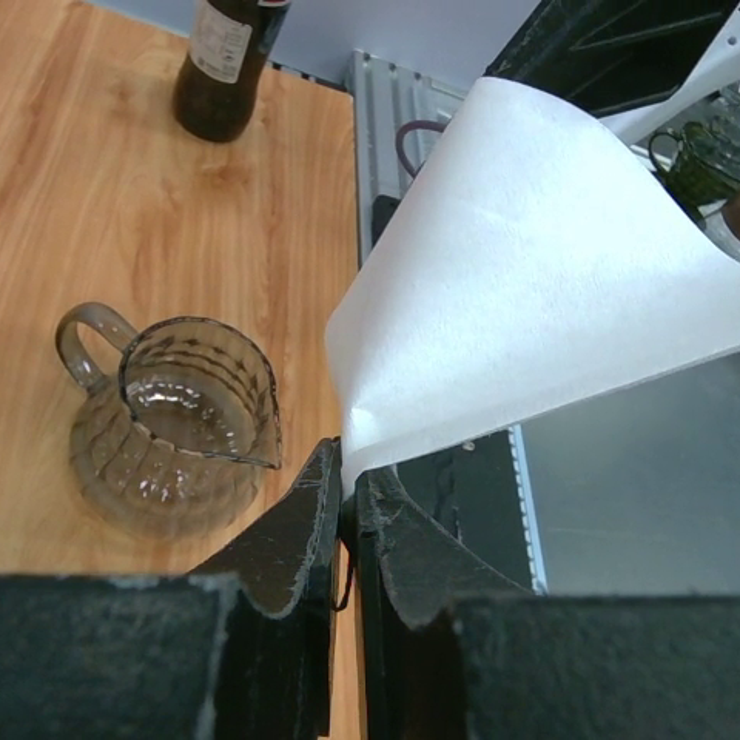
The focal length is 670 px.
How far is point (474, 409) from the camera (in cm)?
12.0
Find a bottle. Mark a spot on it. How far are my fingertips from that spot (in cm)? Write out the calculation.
Where the fingertips would meet: at (346, 454), depth: about 14.9 cm
Bottle: at (219, 116), depth: about 52.1 cm
Forward = object depth - fingertip depth = 52.1 - 14.9 = 37.2 cm
Right of the fingertips: about -10.3 cm
Down from the fingertips: about -22.1 cm
Distance = sqrt(forward^2 + right^2 + down^2) = sqrt(37.2^2 + (-10.3)^2 + (-22.1)^2) = 44.5 cm
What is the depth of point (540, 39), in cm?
14.4
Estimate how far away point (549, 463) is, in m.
0.510
